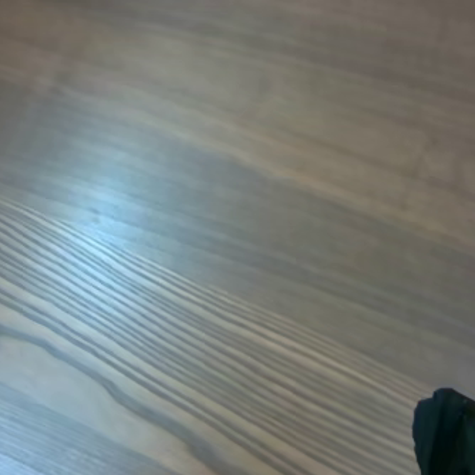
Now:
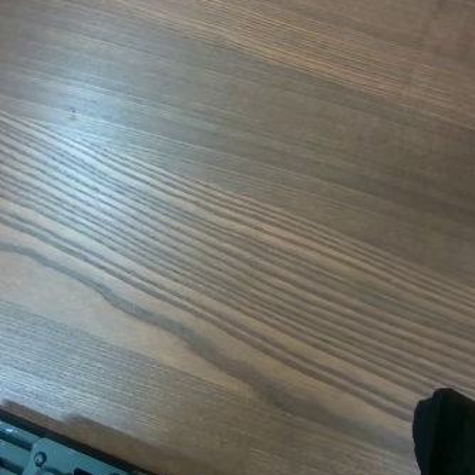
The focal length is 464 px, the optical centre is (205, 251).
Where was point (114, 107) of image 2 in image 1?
[135, 212]
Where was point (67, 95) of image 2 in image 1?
[92, 199]
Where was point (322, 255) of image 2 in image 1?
[322, 365]
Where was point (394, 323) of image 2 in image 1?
[392, 439]
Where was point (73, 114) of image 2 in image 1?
[96, 216]
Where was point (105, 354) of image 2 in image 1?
[105, 451]
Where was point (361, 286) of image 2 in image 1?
[360, 398]
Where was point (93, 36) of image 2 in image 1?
[121, 149]
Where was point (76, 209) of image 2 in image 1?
[90, 305]
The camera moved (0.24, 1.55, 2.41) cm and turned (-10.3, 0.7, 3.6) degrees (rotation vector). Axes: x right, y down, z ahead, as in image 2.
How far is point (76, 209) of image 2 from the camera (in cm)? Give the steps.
Match in image 1: (90, 305)
Lens distortion: small
With the camera's turn undone = (90, 305) rotated by (10.3, -0.7, -3.6) degrees = (86, 229)
Parallax in y = 229 - 209 = 20 px
Pixels from centre = 229 - 251 = -22 px
Depth = (focal length * move down - pixels from centre * move ahead) / parallax = (464 * 1.55 - (-22) * 2.41) / 20 = (719.2 - (-53.02)) / 20 = 772.22 / 20 = 38.6 cm
